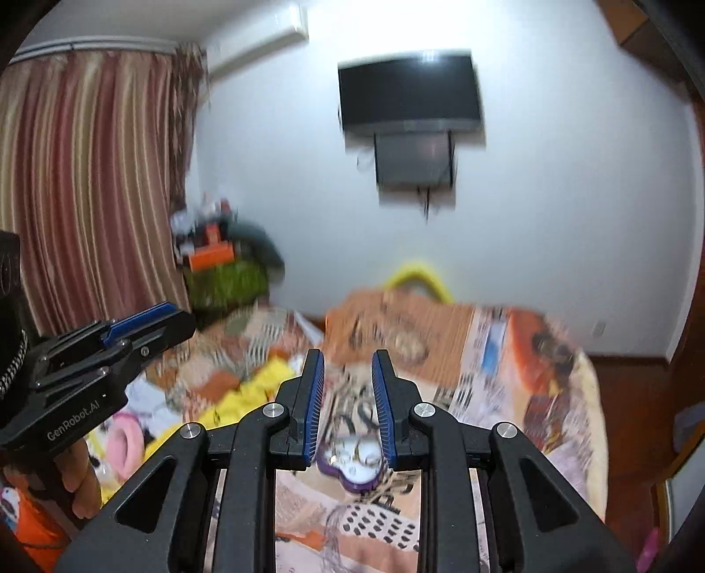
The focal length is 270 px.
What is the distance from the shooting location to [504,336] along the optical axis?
0.68 meters

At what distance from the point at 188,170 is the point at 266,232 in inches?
36.91

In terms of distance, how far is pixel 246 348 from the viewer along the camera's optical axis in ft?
3.44

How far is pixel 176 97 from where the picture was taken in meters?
1.39

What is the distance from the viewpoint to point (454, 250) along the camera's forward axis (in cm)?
135.0

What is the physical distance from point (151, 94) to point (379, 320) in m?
2.15

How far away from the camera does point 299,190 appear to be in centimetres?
158.5

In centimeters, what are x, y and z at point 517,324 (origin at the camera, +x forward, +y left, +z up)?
(68.7, -51.7, -9.7)

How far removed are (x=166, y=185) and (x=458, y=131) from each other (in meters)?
1.92

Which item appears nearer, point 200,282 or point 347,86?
point 347,86

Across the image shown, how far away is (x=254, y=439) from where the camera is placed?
6.3 cm

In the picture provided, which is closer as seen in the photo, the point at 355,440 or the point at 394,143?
the point at 355,440

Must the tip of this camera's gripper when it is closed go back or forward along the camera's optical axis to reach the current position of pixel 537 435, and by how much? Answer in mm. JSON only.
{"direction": "forward", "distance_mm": 229}

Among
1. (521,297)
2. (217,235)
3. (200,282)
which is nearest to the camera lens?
(521,297)

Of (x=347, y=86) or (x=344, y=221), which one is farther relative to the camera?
(x=344, y=221)

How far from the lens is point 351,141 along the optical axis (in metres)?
1.35

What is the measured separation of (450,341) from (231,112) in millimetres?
2032

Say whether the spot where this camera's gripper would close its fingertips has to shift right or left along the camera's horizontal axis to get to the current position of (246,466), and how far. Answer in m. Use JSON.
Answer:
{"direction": "left", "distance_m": 0.025}

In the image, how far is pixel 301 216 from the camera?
64.81 inches

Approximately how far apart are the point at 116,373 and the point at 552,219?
1571 millimetres

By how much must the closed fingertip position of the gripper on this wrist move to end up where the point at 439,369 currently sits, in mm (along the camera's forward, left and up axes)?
(469, -226, -148)

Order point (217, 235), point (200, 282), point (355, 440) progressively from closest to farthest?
1. point (355, 440)
2. point (217, 235)
3. point (200, 282)

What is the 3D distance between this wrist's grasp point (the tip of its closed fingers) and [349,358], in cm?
54.2

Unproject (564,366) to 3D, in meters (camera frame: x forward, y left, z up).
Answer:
(0.513, -0.573, -0.193)

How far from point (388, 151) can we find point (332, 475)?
134.4 cm

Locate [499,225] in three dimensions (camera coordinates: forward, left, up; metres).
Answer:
(1.199, -0.795, 0.339)

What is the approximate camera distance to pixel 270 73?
134.7 cm
